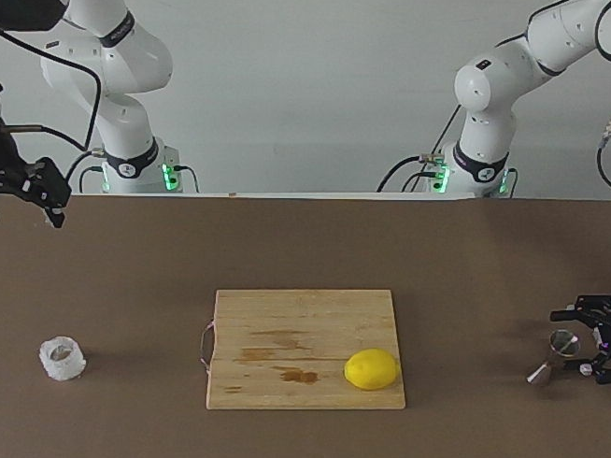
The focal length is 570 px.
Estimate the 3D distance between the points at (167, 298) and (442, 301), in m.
0.522
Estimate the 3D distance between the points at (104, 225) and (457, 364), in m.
0.760
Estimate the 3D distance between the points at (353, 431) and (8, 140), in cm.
64.1
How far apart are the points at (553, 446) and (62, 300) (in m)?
0.899
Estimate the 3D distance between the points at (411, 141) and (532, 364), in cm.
111.5
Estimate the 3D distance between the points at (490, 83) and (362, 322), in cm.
51.6
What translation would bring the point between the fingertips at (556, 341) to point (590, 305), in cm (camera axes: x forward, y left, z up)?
1.6, -6.4, 5.8
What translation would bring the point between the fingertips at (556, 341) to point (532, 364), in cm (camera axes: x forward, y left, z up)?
8.9, 0.2, -4.7
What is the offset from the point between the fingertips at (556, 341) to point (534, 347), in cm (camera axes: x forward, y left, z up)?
10.9, -1.1, -1.7
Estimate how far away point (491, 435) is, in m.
0.934
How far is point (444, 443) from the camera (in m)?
0.925
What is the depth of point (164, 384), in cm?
98.1
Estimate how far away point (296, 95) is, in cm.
176.1
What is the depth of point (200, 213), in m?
1.225
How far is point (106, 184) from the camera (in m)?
1.376
